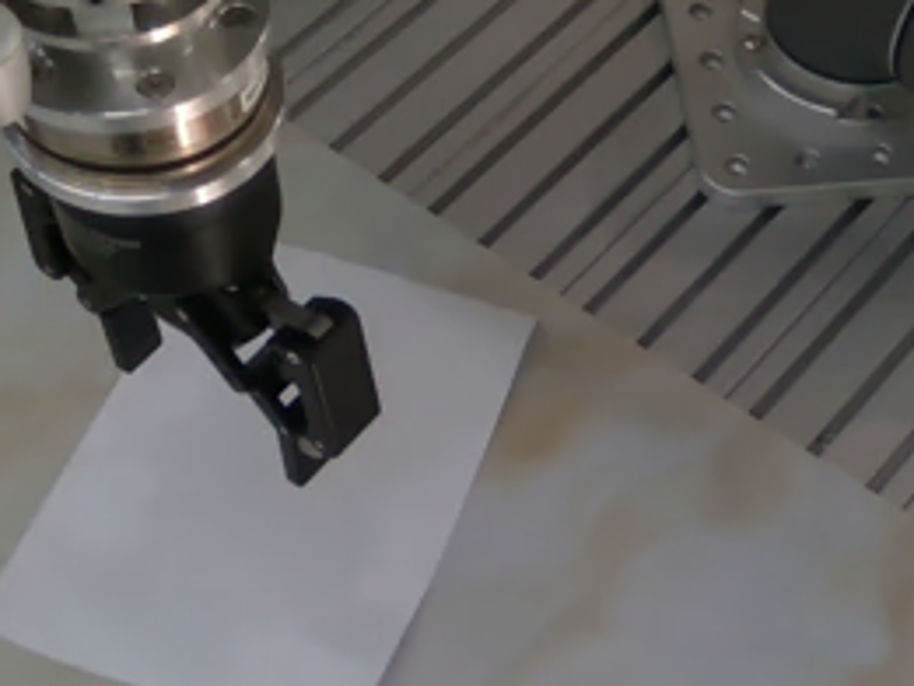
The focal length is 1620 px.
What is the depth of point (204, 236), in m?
0.52
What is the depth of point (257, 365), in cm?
58.2
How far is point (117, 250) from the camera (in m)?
0.52
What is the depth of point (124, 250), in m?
0.52
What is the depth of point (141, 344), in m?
0.66
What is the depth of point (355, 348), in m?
0.56
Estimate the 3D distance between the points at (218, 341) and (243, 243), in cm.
4.9
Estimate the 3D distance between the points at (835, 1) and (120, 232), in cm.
57.7
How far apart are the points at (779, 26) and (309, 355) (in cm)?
57.4
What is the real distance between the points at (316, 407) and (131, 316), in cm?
12.3
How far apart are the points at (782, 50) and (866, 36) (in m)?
0.08
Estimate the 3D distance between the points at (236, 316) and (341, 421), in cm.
5.5
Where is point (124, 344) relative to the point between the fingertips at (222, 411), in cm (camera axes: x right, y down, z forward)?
-3.9, -2.6, -0.4
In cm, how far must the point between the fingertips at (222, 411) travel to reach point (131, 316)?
5.1
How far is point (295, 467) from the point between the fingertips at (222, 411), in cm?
5.3
